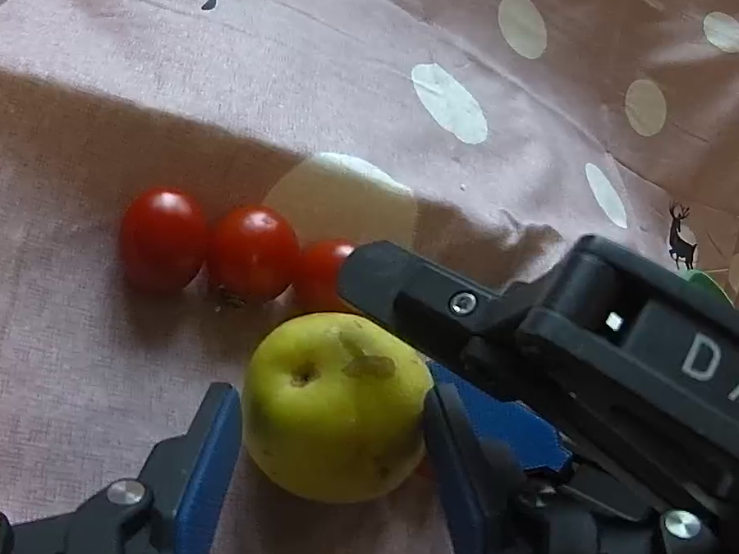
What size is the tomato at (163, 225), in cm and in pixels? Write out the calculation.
Physical size ≈ 3.0 cm
Endpoints: (157, 291), (168, 188)
Size in the image = √((168 − 157)² + (291 − 188)²) = 104 px
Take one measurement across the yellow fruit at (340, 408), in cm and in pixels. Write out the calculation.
Physical size ≈ 4.0 cm
Endpoints: (243, 396), (420, 419)
Size in the image = √((420 − 243)² + (419 − 396)²) = 178 px
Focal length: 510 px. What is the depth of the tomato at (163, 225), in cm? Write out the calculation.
Distance = focal length × physical size / size in the image = 510 × 3.0 / 104 = 14.7 cm
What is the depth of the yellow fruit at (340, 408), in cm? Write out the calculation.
Distance = focal length × physical size / size in the image = 510 × 4.0 / 178 = 11.5 cm
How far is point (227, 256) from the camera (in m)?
0.148
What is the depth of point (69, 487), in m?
0.108
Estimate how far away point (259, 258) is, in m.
0.152
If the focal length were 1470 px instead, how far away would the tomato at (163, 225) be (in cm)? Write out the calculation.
Distance = focal length × physical size / size in the image = 1470 × 3.0 / 104 = 42.4 cm
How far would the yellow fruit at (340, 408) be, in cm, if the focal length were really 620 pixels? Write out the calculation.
Distance = focal length × physical size / size in the image = 620 × 4.0 / 178 = 13.9 cm
